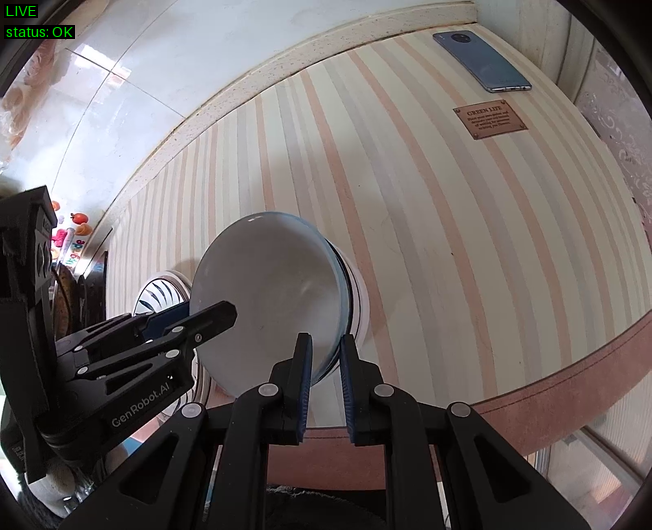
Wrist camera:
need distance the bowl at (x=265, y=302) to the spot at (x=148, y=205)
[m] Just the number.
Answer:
0.426
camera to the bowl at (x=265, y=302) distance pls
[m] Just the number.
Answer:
0.187
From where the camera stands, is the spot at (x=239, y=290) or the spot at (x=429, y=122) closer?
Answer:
spot at (x=239, y=290)
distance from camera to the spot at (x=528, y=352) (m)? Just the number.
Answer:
0.150
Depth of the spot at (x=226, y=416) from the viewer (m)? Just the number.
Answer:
0.066
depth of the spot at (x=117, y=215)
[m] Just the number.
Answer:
0.483
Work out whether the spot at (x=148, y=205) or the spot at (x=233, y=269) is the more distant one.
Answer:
spot at (x=148, y=205)
